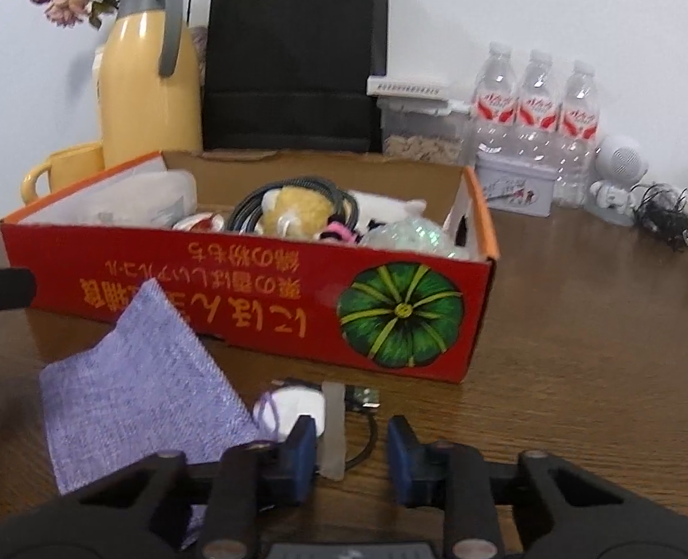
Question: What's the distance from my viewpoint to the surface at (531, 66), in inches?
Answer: 20.8 inches.

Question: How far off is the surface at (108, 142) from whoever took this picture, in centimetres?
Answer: 47.9 centimetres.

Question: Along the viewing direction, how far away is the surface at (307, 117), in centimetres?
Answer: 55.2 centimetres.

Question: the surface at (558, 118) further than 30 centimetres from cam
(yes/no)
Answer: Yes.

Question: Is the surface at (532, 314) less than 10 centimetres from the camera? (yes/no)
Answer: No.

